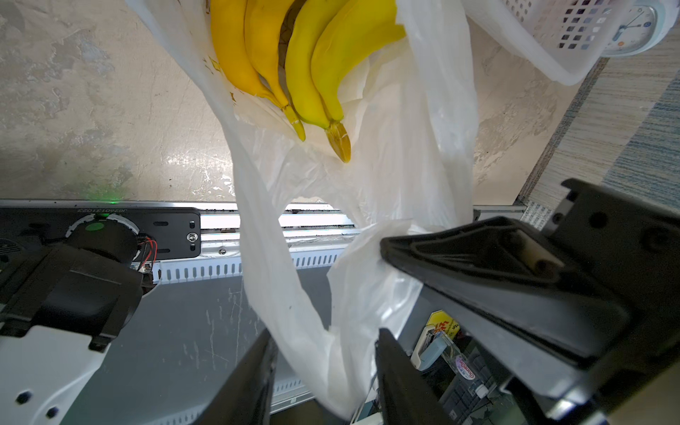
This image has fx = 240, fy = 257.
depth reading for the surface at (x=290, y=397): 593 mm
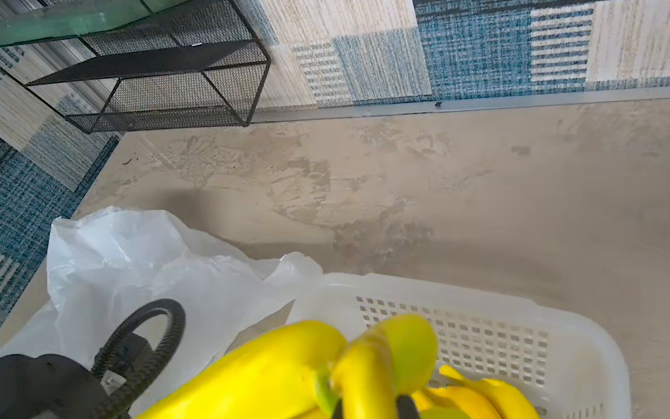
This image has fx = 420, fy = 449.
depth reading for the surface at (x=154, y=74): 592 mm
